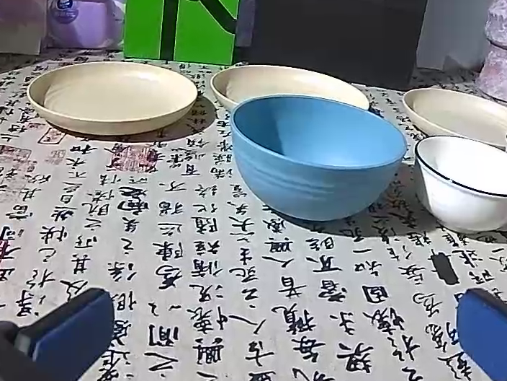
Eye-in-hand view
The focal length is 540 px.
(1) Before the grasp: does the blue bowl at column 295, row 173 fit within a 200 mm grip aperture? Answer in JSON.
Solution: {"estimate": true}
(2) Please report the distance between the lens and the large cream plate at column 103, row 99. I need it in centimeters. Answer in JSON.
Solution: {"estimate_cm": 63}
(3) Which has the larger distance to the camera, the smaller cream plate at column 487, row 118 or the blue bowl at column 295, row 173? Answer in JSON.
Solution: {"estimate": "smaller cream plate"}
